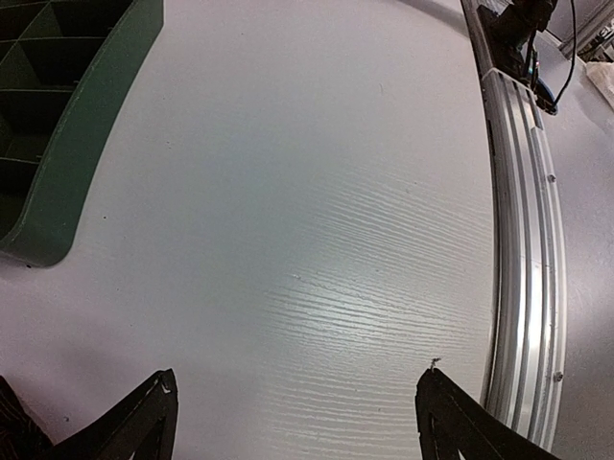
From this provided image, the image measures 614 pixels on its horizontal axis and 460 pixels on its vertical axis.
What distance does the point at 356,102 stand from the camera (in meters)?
0.313

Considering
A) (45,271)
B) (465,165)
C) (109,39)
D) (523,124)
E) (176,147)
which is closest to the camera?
(109,39)

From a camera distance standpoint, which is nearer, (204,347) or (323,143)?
(204,347)

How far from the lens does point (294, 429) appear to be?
0.669ft

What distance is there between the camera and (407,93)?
13.21 inches

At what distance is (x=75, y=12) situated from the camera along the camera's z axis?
226mm

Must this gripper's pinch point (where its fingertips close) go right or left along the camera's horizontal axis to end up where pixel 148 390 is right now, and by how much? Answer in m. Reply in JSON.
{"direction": "left", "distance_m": 0.041}

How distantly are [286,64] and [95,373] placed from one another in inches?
12.89

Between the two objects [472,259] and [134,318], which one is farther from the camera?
[472,259]

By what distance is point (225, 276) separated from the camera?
0.759 feet

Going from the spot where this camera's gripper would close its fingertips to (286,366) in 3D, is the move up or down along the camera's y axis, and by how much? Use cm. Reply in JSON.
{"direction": "down", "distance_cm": 4.9}

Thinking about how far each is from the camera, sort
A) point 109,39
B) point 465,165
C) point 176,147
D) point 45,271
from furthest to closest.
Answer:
point 465,165 > point 176,147 > point 45,271 > point 109,39

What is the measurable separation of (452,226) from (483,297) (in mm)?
75

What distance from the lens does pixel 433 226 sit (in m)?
0.283

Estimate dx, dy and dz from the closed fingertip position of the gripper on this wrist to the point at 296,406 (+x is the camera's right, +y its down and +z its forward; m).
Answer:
(0.000, 0.078, 0.117)

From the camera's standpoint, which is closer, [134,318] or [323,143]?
[134,318]

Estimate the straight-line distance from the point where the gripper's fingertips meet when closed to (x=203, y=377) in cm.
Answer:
14.0

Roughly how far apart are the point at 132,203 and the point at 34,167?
0.279 feet

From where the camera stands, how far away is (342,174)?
27.9 centimetres

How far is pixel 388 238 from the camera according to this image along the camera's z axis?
10.58 inches

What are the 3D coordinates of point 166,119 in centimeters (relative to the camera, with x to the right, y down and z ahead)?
(-11.6, -9.3, 26.3)

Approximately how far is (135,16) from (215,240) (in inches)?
7.76

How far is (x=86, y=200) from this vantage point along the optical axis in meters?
0.225

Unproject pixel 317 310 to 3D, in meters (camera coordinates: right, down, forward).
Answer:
(0.014, 0.064, 0.237)

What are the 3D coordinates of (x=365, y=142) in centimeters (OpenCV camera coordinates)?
(6.3, -7.7, 29.7)

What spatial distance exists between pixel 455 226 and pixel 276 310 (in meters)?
0.186

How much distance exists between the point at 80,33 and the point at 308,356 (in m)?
0.381
